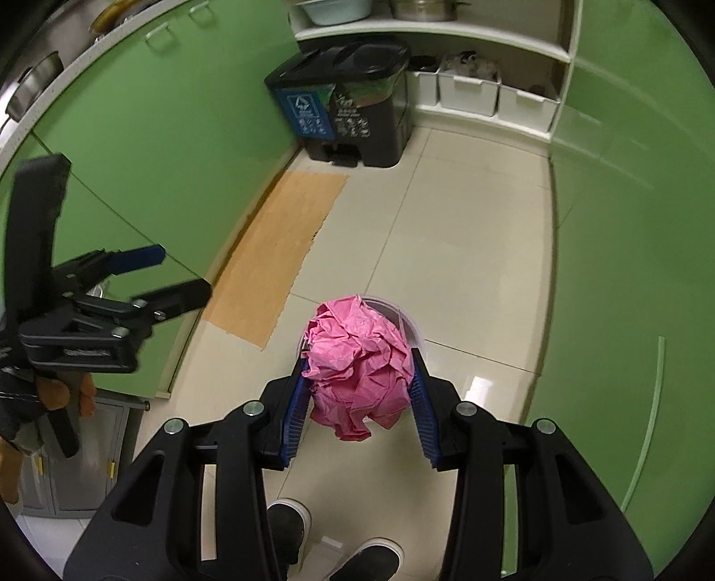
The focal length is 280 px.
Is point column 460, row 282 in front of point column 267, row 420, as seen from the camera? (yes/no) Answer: no
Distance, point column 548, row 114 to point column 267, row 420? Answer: around 1055 millimeters
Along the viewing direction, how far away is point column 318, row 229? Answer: around 804 millimeters
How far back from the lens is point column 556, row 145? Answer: around 640 millimeters
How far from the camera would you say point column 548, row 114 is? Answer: around 605 millimeters
